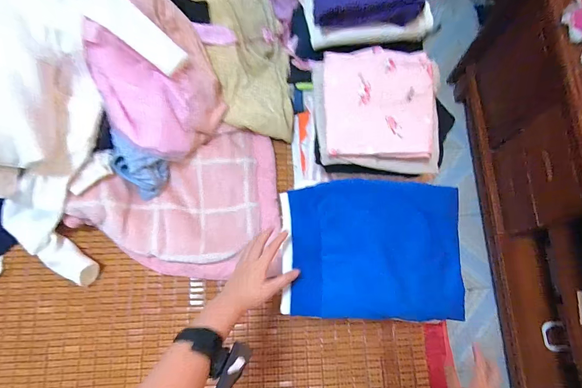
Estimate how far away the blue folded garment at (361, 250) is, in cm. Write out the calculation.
Opposite edges: (283, 249), (460, 249)
Actual size ~ 32.0 cm
Size in the image = 460 - 283 = 177 px
Focal length ~ 320 px
Distance from the camera = focal length * actual size / size in the image = 320 * 32.0 / 177 = 57.9 cm
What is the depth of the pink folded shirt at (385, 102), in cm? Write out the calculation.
Opposite edges: (323, 104), (435, 104)
Actual size ~ 20.7 cm
Size in the image = 435 - 323 = 112 px
Distance from the camera = focal length * actual size / size in the image = 320 * 20.7 / 112 = 59.1 cm
